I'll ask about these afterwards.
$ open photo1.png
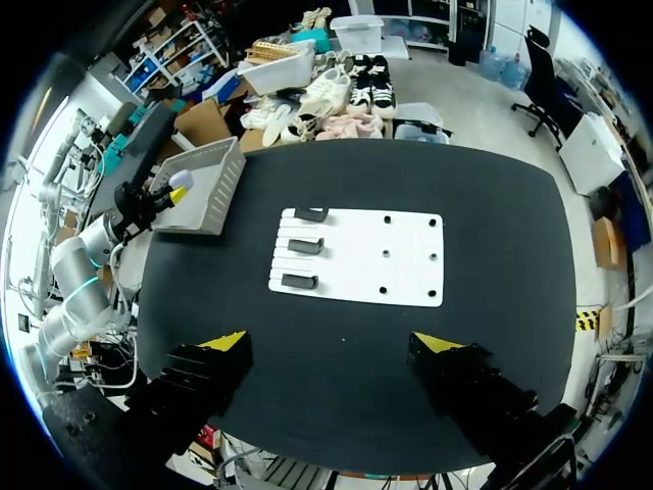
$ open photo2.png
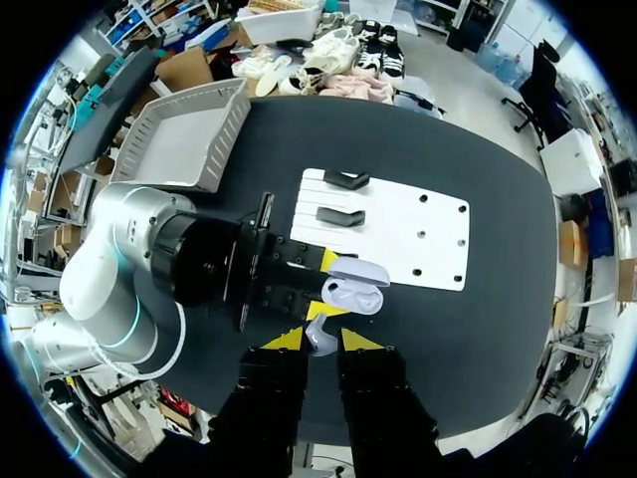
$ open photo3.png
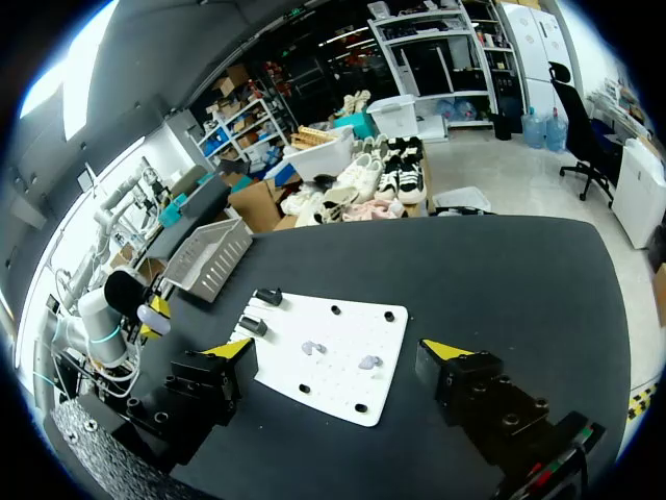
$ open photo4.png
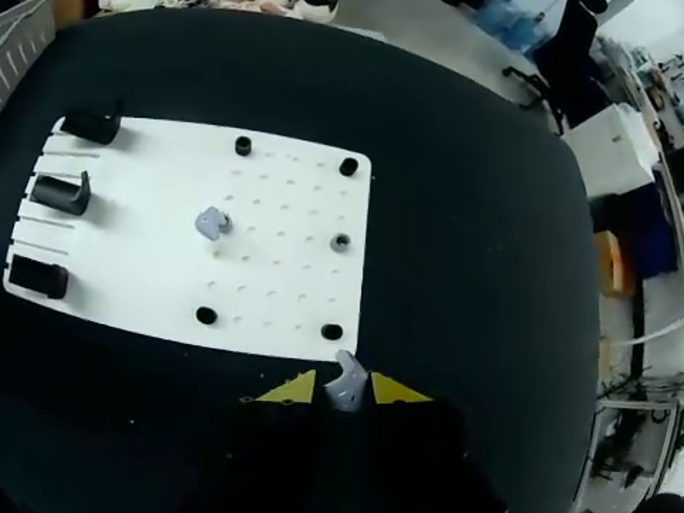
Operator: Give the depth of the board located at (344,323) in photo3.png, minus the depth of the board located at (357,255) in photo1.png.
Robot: -6.2 cm.
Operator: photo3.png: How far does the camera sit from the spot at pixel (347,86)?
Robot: 264.0 cm.
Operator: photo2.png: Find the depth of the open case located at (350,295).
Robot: 16.0 cm.
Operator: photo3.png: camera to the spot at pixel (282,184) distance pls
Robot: 206.5 cm.
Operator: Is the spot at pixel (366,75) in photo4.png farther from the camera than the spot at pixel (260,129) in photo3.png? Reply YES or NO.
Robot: NO.
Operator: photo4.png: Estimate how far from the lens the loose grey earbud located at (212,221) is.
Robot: 15.6 cm.
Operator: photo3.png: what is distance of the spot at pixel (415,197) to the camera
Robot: 76.7 cm.
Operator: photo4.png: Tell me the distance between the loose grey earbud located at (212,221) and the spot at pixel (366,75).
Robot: 22.3 cm.
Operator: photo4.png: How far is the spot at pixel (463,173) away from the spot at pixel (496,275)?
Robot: 10.3 cm.
